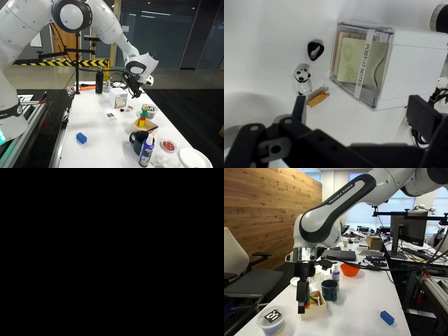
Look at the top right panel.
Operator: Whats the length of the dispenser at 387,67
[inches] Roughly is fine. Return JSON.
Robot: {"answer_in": 7}
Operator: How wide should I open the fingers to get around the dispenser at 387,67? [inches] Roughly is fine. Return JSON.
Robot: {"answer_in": 4}
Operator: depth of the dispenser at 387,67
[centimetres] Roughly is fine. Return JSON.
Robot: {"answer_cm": 23}
